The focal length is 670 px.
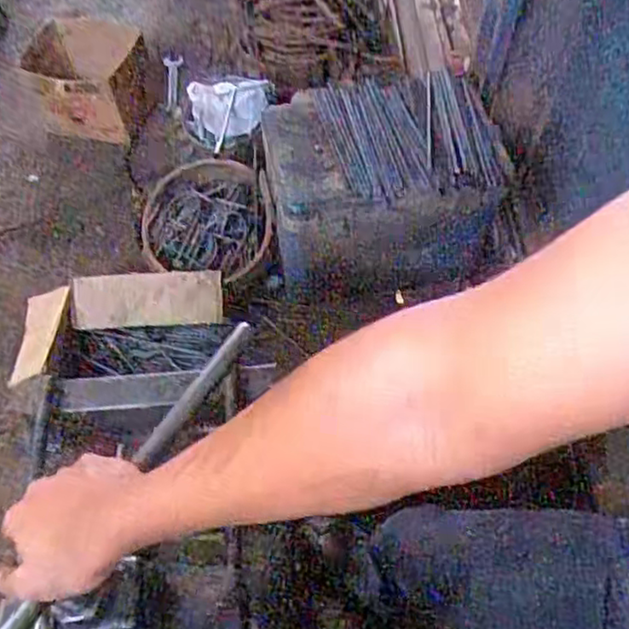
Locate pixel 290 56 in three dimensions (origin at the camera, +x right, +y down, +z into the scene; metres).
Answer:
(-0.078, -0.824, 2.144)

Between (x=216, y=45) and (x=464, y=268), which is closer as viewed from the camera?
(x=464, y=268)

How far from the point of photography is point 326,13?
6.831ft

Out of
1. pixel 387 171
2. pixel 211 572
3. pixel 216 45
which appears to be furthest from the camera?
pixel 216 45

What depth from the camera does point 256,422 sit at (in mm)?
339

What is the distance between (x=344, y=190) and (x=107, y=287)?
1.826ft

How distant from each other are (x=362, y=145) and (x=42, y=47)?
3.616 ft

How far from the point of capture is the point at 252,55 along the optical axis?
2.277m

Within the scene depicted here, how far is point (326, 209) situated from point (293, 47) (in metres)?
0.965

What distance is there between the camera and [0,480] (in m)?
1.500

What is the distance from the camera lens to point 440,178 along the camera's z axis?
1.327 metres

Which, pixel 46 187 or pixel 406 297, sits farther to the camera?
pixel 46 187

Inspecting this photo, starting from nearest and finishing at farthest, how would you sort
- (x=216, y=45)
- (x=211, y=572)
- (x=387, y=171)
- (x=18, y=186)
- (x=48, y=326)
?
(x=211, y=572) → (x=387, y=171) → (x=48, y=326) → (x=18, y=186) → (x=216, y=45)

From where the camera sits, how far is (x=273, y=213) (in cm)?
149.9

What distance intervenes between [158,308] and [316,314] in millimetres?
365

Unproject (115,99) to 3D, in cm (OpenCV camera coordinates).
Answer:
(-54.0, -58.4, 182.1)

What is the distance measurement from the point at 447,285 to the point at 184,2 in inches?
62.36

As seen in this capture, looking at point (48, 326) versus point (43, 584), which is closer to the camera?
point (43, 584)

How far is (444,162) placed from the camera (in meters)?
1.299

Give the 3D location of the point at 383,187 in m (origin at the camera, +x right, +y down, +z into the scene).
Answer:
(0.138, -0.256, 1.349)

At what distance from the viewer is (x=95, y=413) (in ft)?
2.413

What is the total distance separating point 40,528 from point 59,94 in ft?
5.511

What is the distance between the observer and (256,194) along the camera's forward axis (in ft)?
4.985
